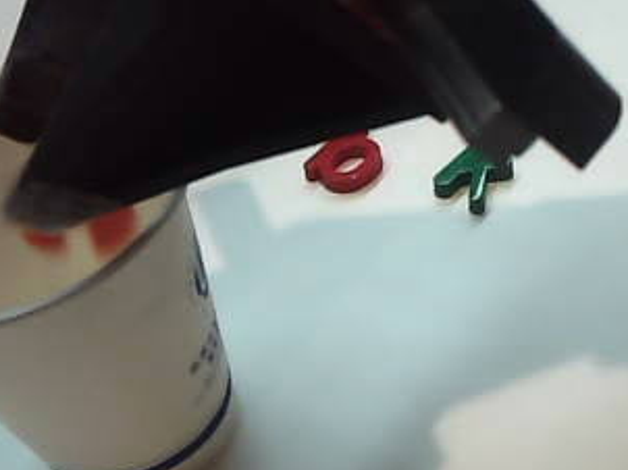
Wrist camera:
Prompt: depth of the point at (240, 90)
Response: Approximately 166mm.

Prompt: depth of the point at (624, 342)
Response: Approximately 256mm.

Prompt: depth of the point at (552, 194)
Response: Approximately 304mm.

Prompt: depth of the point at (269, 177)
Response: Approximately 337mm.

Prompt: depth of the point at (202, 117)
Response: Approximately 170mm.

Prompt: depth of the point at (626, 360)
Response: Approximately 251mm.

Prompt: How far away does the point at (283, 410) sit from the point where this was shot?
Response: Approximately 262mm.

